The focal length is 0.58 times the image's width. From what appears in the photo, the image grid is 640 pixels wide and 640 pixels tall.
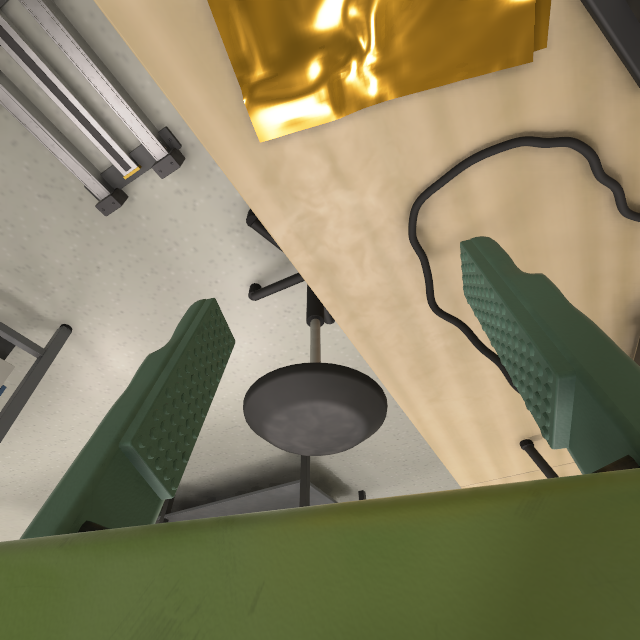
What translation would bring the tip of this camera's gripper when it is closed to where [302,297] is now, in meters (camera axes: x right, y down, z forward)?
(-0.072, -0.073, 1.275)

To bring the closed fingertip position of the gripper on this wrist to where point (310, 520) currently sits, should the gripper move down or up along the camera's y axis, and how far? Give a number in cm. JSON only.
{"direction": "down", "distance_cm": 3.5}

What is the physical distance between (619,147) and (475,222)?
12.9 cm

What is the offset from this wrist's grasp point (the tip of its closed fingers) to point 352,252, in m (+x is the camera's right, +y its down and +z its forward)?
(0.028, -0.062, 0.263)

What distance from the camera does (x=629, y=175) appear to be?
0.353 meters

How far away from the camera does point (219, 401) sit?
1880 millimetres

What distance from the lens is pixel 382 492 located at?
2.657 m

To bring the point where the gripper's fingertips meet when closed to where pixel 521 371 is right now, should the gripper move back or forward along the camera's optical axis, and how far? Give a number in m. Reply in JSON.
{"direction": "back", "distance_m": 0.056}

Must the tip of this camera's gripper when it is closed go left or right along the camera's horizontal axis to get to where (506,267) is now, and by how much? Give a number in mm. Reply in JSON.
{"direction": "right", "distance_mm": 46}

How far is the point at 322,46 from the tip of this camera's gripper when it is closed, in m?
0.235

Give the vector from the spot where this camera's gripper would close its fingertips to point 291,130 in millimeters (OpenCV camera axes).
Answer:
(-30, -148, 173)

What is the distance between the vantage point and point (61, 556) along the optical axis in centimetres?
5.2

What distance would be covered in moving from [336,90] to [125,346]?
156.7 centimetres

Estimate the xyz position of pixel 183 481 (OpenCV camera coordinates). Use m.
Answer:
(-0.895, 1.059, 2.505)

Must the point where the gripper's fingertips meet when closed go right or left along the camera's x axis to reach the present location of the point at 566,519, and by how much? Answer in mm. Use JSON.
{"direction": "right", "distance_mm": 19}

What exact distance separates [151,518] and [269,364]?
161.0cm

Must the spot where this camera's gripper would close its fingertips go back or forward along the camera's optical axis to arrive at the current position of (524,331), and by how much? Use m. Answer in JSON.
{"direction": "back", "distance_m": 0.062}

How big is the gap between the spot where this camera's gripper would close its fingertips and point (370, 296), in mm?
310

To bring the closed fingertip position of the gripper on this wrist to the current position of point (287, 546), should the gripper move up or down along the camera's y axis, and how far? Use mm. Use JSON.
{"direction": "down", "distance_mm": 37}

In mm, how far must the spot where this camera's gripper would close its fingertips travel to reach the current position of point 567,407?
87
